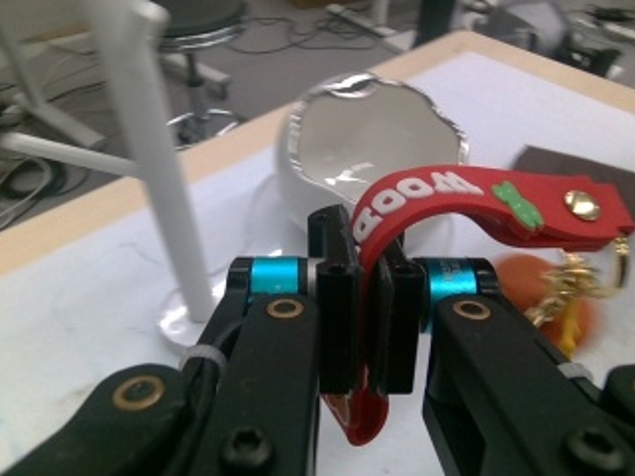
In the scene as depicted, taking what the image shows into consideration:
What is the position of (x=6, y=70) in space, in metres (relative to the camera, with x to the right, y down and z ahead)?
(-1.292, -0.698, 1.766)

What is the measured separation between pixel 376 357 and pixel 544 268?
0.301 meters

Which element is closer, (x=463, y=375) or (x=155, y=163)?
(x=463, y=375)

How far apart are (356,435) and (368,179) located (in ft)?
0.909

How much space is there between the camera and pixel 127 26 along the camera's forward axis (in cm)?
15.7

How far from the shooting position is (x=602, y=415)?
0.052 m

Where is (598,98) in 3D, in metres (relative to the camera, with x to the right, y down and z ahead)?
(0.355, -0.177, 0.544)

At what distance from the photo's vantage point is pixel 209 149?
0.462 meters

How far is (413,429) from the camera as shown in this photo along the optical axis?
0.255 metres

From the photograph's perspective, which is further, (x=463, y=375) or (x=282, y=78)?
(x=282, y=78)

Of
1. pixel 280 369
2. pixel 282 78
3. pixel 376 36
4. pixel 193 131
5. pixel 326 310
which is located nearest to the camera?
pixel 280 369

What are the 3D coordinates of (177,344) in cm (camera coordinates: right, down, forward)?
(-9.0, 6.8, 27.6)

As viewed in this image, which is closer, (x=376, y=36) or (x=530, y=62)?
(x=530, y=62)

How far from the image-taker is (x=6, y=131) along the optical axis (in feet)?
5.172

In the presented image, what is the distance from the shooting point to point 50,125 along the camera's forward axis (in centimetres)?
152.4

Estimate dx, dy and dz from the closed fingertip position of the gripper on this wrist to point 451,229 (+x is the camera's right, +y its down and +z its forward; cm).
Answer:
(10.3, -1.5, 24.6)

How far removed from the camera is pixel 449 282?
0.287 feet

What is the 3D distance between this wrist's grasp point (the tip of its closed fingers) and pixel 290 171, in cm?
17.4

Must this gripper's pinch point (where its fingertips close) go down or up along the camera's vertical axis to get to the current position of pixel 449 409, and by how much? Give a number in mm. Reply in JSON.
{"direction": "down", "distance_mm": 23}

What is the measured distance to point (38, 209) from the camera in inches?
50.94

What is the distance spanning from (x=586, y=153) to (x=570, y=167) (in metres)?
0.086

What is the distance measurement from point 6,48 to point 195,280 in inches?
66.96

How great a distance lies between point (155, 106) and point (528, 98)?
0.497m

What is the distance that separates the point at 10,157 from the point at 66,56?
2.539 ft

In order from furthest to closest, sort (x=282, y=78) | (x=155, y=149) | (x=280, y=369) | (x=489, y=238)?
1. (x=282, y=78)
2. (x=489, y=238)
3. (x=155, y=149)
4. (x=280, y=369)

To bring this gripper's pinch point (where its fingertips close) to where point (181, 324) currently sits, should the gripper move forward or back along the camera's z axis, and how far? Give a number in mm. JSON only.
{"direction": "forward", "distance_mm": 171}

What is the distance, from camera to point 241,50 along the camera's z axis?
2068 millimetres
